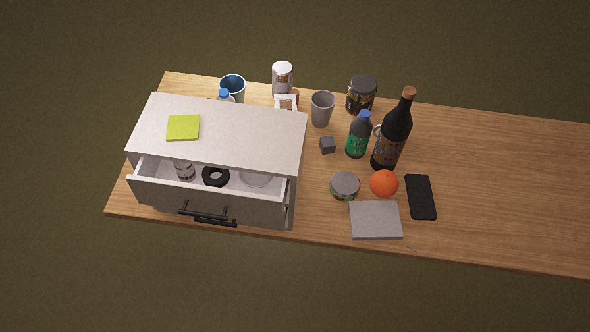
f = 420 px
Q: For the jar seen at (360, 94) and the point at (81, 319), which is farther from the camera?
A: point at (81, 319)
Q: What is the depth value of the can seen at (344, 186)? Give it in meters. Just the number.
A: 1.14
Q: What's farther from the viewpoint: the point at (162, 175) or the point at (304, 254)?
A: point at (304, 254)
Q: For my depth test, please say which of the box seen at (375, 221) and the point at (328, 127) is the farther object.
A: point at (328, 127)
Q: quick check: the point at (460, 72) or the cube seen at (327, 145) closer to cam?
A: cube seen at (327, 145)
